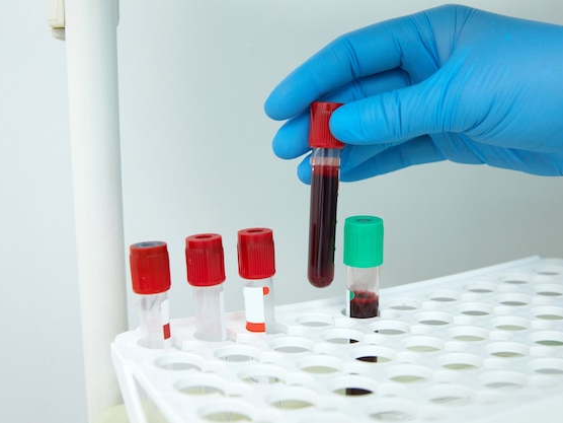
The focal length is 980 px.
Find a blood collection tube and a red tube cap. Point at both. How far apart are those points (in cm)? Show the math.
Blood collection tube: at (323, 195), depth ≈ 43.0 cm
Red tube cap: at (205, 260), depth ≈ 39.1 cm
Difference in the image plane ≈ 5.5 cm
Depth difference = 43.0 − 39.1 = 3.9 cm
Straight-line distance = √(difference in the image plane² + depth difference²) = √(5.5² + 3.9²) = 6.7 cm
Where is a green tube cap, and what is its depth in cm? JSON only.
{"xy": [364, 241], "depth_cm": 42.2}
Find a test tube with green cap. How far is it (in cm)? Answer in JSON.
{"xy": [363, 265], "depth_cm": 42.3}
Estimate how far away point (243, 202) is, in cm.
58.4
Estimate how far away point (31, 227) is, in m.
0.542
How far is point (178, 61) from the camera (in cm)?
54.9
